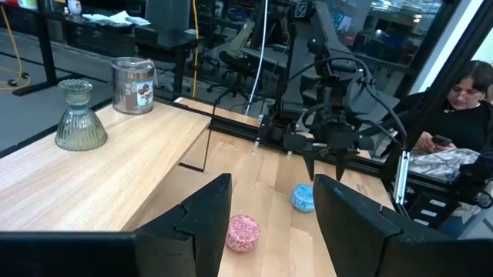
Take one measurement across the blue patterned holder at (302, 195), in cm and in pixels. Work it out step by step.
True span: about 6.1 cm
Edges: (300, 185), (303, 211)
Span in the image = sqrt((303 - 300)^2 + (211 - 185)^2) = 26 px
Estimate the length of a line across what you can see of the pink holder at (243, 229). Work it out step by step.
True span: about 6.5 cm
Edges: (239, 251), (246, 215)
Span in the image = sqrt((246 - 239)^2 + (251 - 215)^2) = 37 px
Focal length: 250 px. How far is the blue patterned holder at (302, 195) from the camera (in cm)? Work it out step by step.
Distance from the camera = focal length * true span / span in the image = 250 * 6.1 / 26 = 58.7 cm
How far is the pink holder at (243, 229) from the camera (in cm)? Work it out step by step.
Distance from the camera = focal length * true span / span in the image = 250 * 6.5 / 37 = 43.9 cm
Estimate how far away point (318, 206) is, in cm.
9.8
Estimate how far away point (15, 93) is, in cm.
226.9
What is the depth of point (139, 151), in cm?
39.6
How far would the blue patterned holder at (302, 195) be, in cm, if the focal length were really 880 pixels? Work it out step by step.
Distance from the camera = focal length * true span / span in the image = 880 * 6.1 / 26 = 206.5 cm
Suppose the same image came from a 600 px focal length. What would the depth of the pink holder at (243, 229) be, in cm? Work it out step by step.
Distance from the camera = focal length * true span / span in the image = 600 * 6.5 / 37 = 105.4 cm
